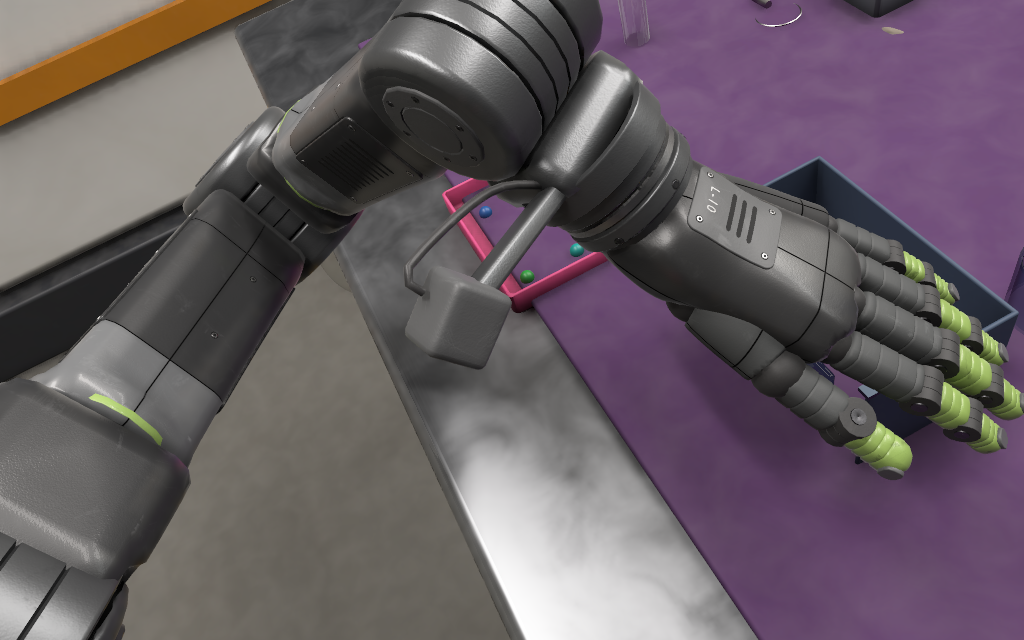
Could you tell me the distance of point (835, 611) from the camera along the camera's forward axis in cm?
45.2

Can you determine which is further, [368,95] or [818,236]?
[818,236]

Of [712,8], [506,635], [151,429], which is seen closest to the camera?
[151,429]

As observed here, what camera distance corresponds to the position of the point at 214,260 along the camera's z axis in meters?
0.456

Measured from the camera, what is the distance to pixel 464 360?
258 millimetres

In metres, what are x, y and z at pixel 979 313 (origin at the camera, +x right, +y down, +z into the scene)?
(0.274, -0.004, 0.482)

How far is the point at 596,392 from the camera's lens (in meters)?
0.578

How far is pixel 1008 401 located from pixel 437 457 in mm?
360

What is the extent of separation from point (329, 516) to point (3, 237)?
3.237ft

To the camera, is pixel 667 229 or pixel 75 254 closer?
pixel 667 229

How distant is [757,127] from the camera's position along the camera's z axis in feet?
2.316

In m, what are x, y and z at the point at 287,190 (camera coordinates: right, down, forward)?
(-0.130, -0.075, 0.477)

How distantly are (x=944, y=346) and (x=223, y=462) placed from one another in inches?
61.77

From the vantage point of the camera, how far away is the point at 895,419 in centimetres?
47.8

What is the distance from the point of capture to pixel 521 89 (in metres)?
0.275

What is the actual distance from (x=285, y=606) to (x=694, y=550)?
1.138 metres

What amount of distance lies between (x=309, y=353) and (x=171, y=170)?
53.0cm

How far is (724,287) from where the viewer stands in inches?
12.65

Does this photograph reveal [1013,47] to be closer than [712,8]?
Yes

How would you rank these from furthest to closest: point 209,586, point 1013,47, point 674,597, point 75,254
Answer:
1. point 75,254
2. point 209,586
3. point 1013,47
4. point 674,597

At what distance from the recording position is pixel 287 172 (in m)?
0.458

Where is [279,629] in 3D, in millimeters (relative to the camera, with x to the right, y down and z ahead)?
(-403, 536, 1426)
